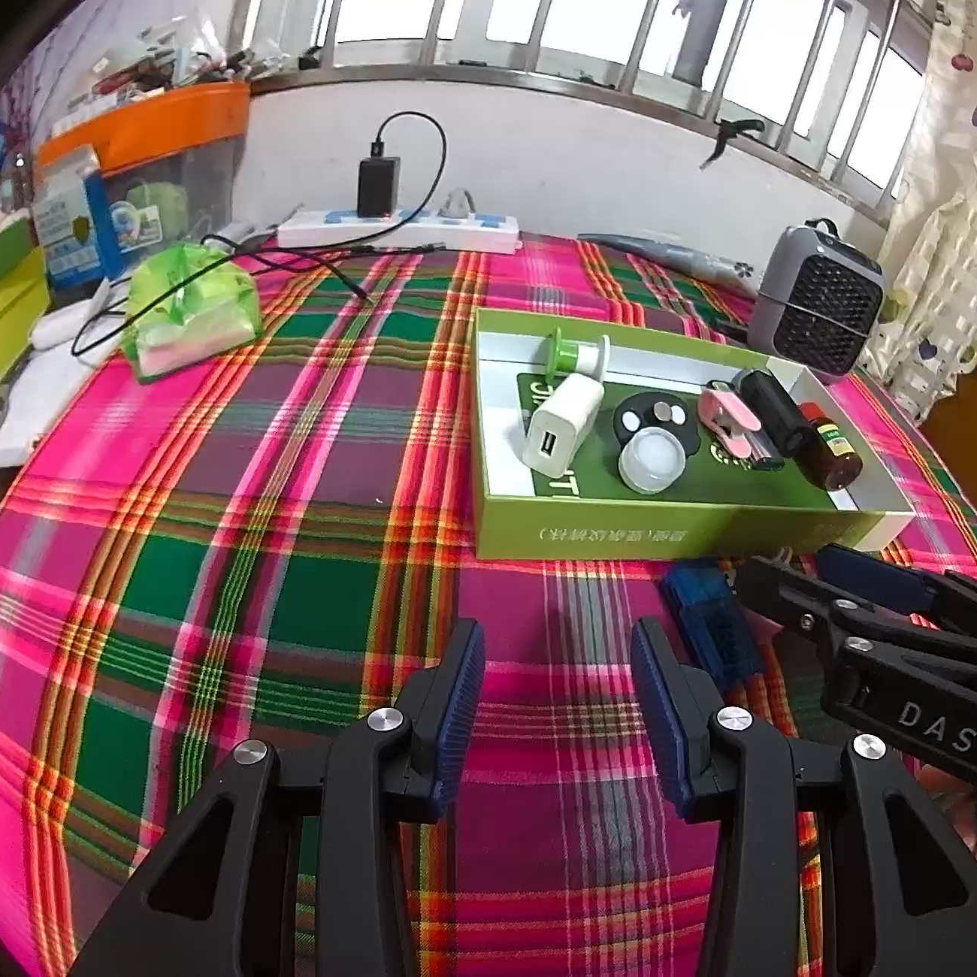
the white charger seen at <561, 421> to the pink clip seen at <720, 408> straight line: 11.8 cm.
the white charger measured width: 2.3 cm.
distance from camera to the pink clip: 25.2 cm.
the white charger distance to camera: 18.4 cm.
